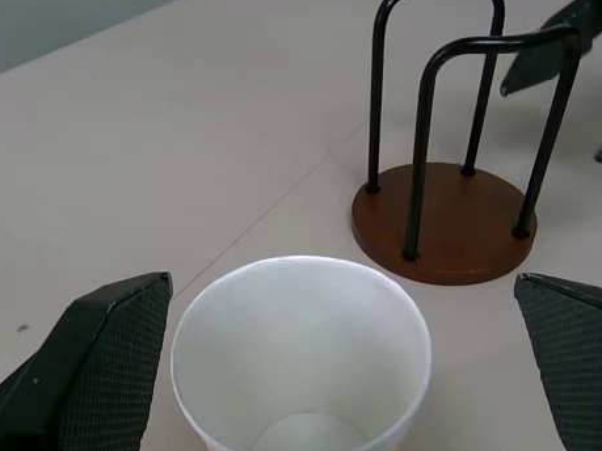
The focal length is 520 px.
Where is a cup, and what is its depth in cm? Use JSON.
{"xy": [302, 353], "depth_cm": 19.2}
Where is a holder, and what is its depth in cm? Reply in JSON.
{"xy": [464, 207], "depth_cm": 30.8}
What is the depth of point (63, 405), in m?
0.061
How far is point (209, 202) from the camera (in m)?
0.350
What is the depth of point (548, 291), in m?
0.093
